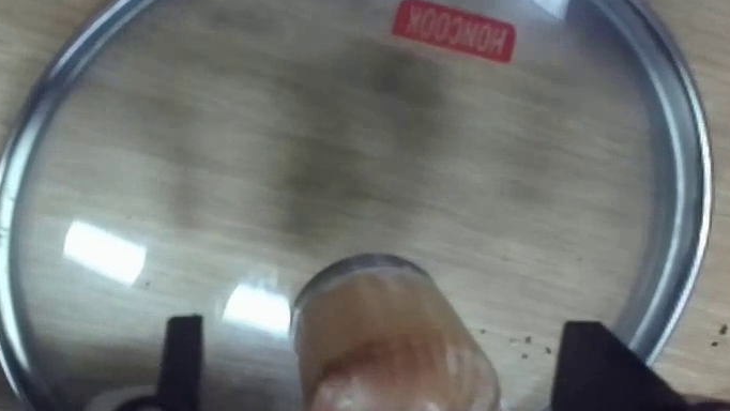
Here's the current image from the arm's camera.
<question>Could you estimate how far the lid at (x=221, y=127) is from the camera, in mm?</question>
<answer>around 174 millimetres</answer>
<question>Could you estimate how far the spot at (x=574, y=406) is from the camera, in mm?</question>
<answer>around 162 millimetres</answer>
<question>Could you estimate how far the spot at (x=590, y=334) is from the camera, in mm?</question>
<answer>around 159 millimetres</answer>
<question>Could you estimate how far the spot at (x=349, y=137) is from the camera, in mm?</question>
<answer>around 183 millimetres</answer>
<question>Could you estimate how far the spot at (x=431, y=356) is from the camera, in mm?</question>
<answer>around 144 millimetres</answer>
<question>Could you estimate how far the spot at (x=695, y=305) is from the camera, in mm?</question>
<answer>around 230 millimetres</answer>
